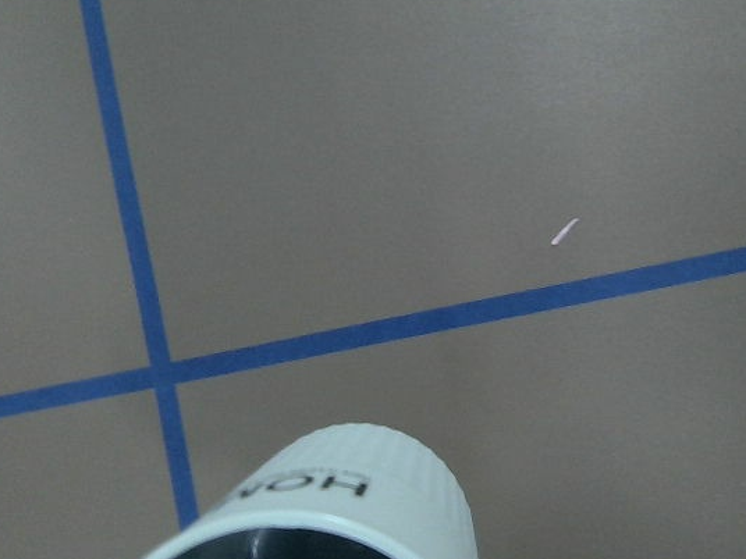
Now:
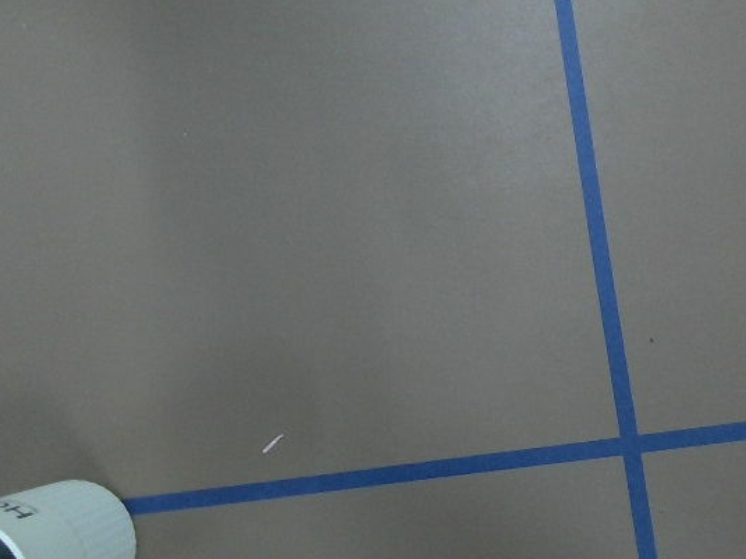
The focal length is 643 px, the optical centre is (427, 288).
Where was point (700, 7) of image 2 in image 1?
out of view
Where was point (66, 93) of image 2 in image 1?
out of view
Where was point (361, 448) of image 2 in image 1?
[689, 229]
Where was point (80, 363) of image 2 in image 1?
[285, 151]
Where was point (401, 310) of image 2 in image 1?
[731, 35]
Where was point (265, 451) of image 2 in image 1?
[554, 242]
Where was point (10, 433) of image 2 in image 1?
[201, 250]
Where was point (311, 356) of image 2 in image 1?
[605, 111]
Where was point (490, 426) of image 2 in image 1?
out of view
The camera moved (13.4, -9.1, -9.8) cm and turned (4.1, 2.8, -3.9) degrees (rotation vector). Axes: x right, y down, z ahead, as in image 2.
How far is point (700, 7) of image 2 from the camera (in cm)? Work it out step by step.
Match in image 1: out of view, so can't triangulate
Depth by eye ≈ 38.5 cm
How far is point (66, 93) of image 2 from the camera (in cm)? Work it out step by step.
Match in image 1: out of view, so can't triangulate
Depth by eye ≈ 40.4 cm
